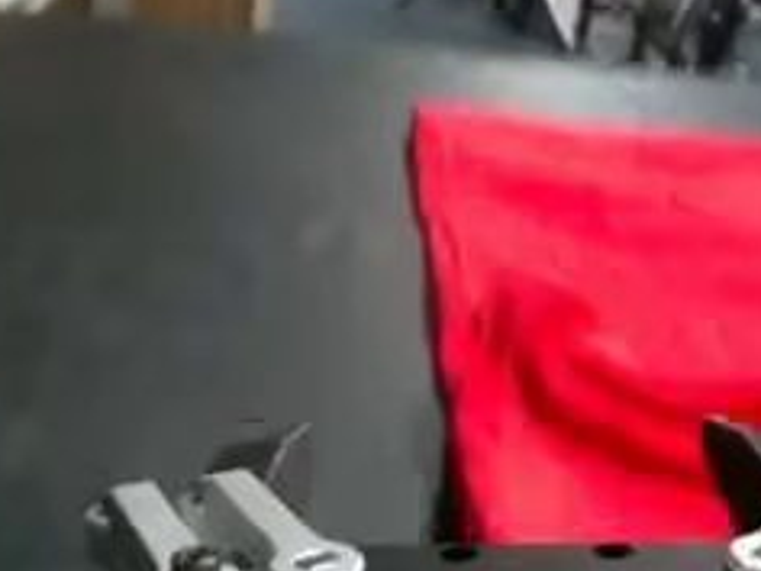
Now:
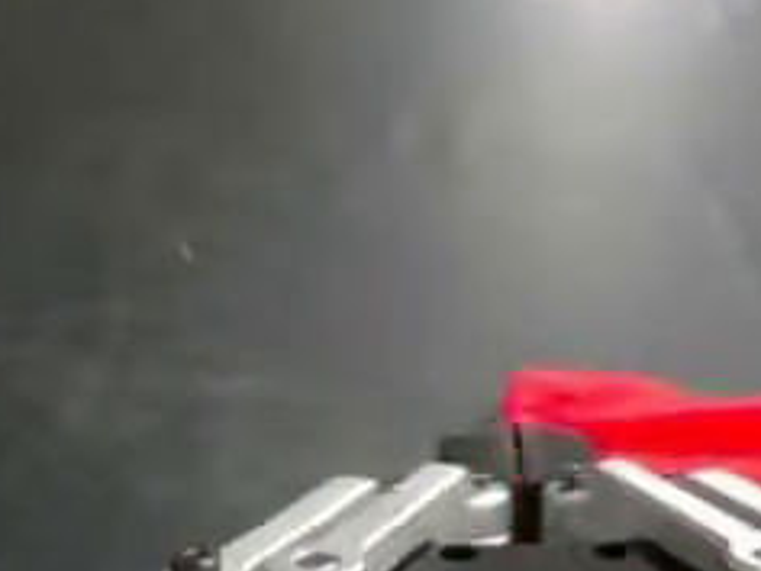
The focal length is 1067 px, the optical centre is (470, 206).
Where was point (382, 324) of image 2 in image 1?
[286, 397]
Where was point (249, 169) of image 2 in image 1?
[179, 273]
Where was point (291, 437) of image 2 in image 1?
[202, 485]
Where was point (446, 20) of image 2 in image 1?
[363, 149]
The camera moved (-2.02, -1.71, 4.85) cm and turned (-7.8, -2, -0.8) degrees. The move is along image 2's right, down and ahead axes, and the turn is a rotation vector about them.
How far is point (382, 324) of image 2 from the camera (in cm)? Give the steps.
Match in image 1: (286, 397)
Lens distortion: small
With the camera's turn undone = (286, 397) rotated by (7.8, 2, 0.8) degrees = (325, 247)
Parallax in y = 247 - 324 = -77 px
Pixels from centre = 247 - 206 = 41 px
Depth = (focal length * move down - pixels from centre * move ahead) / parallax = (1067 * (-1.71) - 41 * 4.85) / (-77) = (-1824.57 - 198.85) / (-77) = -2023.42 / (-77) = 26.3 cm
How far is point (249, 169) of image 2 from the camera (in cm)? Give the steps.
Match in image 1: (179, 273)
Lens distortion: small
With the camera's turn undone = (179, 273) rotated by (7.8, 2, 0.8) degrees = (219, 124)
Parallax in y = 124 - 169 = -45 px
Pixels from centre = 124 - 206 = -82 px
Depth = (focal length * move down - pixels from centre * move ahead) / parallax = (1067 * (-1.71) - (-82) * 4.85) / (-45) = (-1824.57 - (-397.7)) / (-45) = -1426.87 / (-45) = 31.7 cm
